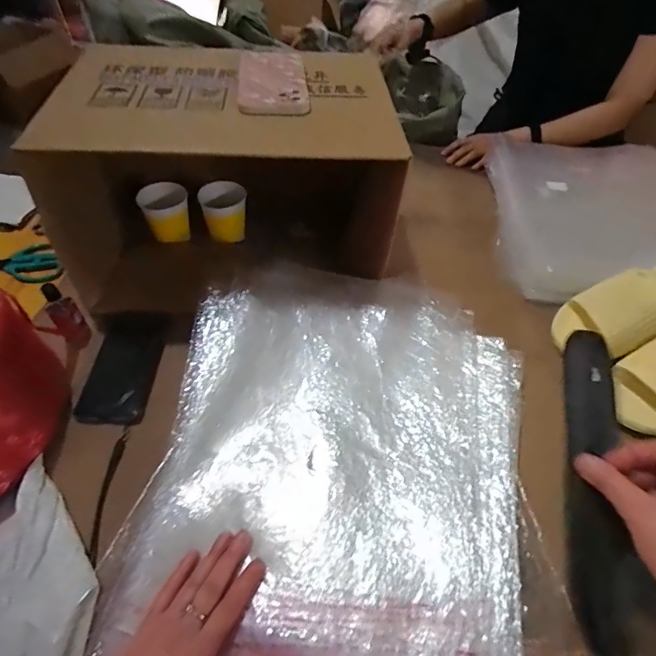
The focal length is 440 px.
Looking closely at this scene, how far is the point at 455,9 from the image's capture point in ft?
3.55

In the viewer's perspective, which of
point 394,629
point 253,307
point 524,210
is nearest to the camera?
point 394,629

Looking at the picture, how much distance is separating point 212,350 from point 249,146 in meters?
0.24

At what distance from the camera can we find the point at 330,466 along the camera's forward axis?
0.46 metres

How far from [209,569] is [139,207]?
0.48 metres

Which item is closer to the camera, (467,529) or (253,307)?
(467,529)

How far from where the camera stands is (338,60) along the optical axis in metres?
0.60

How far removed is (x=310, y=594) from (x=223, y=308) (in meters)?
0.32

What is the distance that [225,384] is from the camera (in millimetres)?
499

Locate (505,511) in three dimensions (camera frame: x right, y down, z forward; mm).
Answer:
(175, 182, 434)

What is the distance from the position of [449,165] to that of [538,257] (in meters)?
0.33

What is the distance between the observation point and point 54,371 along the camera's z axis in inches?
19.94

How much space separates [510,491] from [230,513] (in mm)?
283

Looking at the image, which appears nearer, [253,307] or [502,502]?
[502,502]

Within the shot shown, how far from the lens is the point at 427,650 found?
0.36 m

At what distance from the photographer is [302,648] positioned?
14.48 inches

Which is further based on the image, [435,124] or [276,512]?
[435,124]

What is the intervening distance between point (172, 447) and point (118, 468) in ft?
0.22

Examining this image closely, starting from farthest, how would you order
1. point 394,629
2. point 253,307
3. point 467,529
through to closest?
point 253,307
point 467,529
point 394,629

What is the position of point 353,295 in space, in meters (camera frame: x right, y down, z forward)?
(0.034, -0.043, 0.581)

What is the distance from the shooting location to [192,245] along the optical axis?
71.0 centimetres

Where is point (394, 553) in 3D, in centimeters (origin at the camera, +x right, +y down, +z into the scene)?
(6.1, 20.7, 40.3)

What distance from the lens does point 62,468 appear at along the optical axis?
18.10 inches
